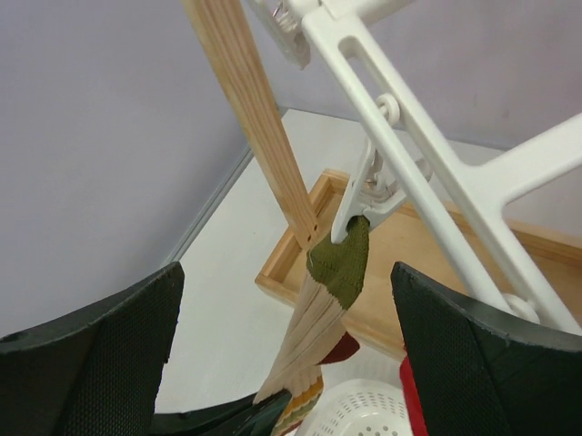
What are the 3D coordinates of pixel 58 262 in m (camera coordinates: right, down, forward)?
(-0.353, 0.066, 0.539)

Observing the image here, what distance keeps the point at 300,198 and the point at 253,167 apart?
0.856 ft

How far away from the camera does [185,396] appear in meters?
0.53

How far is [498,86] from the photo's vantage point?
550mm

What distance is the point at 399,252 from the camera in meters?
0.56

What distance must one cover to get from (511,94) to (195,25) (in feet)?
1.65

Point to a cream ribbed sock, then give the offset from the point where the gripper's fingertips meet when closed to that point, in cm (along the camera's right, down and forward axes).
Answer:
(318, 318), offset (2.1, 4.2, 7.6)

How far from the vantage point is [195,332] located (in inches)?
22.67

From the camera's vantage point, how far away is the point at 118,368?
0.304 ft

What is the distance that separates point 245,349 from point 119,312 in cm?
47.9

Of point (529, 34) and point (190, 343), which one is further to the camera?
point (190, 343)

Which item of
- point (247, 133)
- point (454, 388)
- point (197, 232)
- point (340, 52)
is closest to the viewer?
point (454, 388)

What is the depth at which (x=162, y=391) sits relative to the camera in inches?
21.15

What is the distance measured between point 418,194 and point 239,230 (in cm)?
56.5

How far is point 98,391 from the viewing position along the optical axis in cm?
8.3

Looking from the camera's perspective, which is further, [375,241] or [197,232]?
[197,232]

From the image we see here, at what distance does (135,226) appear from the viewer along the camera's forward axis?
0.64 metres

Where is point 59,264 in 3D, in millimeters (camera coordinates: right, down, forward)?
(-353, 71, 541)
